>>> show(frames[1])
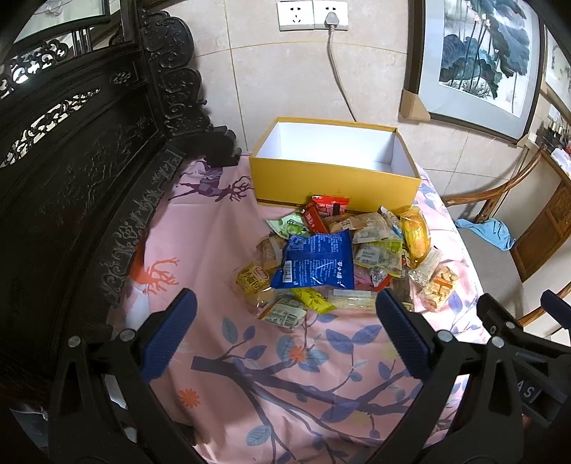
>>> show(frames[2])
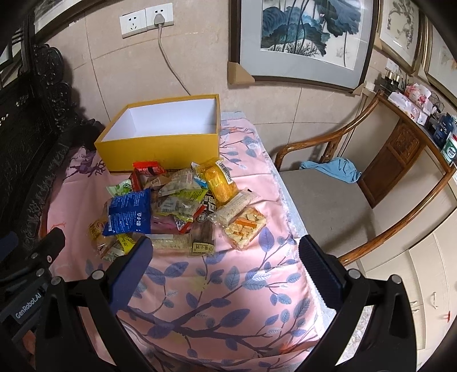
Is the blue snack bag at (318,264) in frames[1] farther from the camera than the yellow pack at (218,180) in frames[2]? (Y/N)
N
